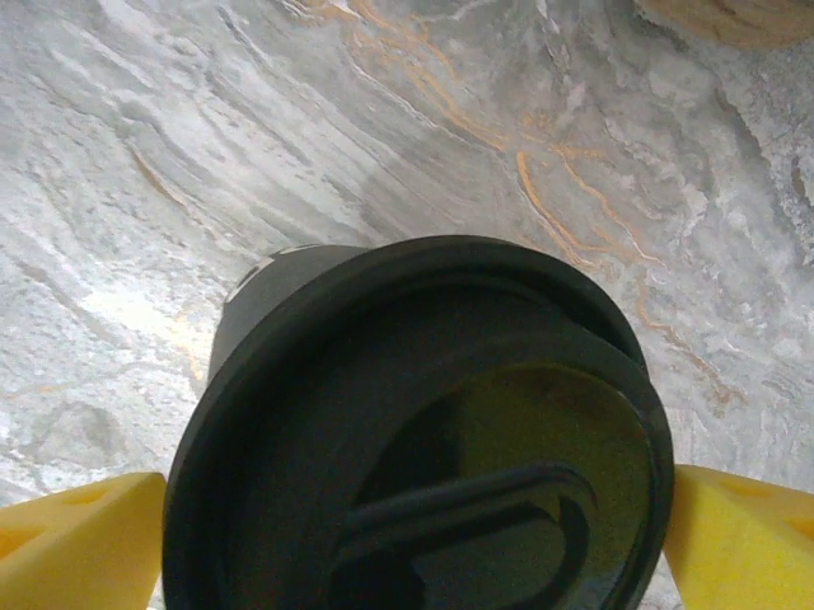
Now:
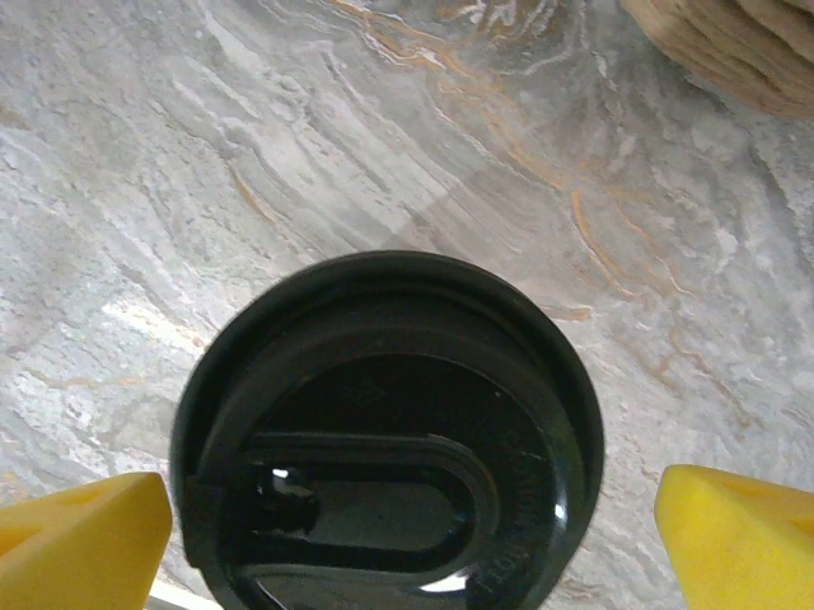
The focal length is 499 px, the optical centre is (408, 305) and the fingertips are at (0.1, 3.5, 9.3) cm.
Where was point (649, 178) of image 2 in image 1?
[603, 132]
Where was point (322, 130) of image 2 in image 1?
[228, 98]
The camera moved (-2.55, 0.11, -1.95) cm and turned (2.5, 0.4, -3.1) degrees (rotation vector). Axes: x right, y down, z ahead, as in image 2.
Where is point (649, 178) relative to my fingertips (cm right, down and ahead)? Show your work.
Same point in image 1: (603, 132)
Lens distortion: small
Without the rotation = (603, 132) rotated by (-2.5, -0.4, 3.1) degrees = (605, 167)
Disparity in x = 605 - 649 = -44 px
Pixels from centre = 605 - 408 = 197 px
Depth = (focal length * move right - pixels from centre * move ahead) / disparity = (499 * (-2.55) - 197 * (-1.95)) / (-44) = (-1272.45 - (-384.15)) / (-44) = -888.3 / (-44) = 20.2 cm
Right of the camera = (x - centre x) * depth / focal length = (649 - 408) * 20.2 / 499 = 9.8 cm
Down from the camera = (y - centre y) * depth / focal length = (178 - 305) * 20.2 / 499 = -5.1 cm
From the fingertips = (right, down, depth) - fingertips = (9.8, -5.1, 20.2) - (0.1, 3.5, 9.3) = (9.7, -8.6, 10.9) cm
Between the fingers? no
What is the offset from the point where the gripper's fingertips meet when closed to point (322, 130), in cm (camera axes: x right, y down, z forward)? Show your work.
Same point in image 1: (228, 98)
Lens distortion: small
Without the rotation = (228, 98) rotated by (-2.5, -0.4, 3.1) degrees = (238, 113)
Disparity in x = 238 - 322 = -84 px
Pixels from centre = 238 - 408 = -170 px
Depth = (focal length * move right - pixels from centre * move ahead) / disparity = (499 * (-2.55) - (-170) * (-1.95)) / (-84) = (-1272.45 - 331.5) / (-84) = -1603.95 / (-84) = 19.1 cm
Right of the camera = (x - centre x) * depth / focal length = (322 - 408) * 19.1 / 499 = -3.3 cm
Down from the camera = (y - centre y) * depth / focal length = (130 - 305) * 19.1 / 499 = -6.7 cm
From the fingertips = (right, down, depth) - fingertips = (-3.3, -6.7, 19.1) - (0.1, 3.5, 9.3) = (-3.4, -10.2, 9.8) cm
Between the fingers? no
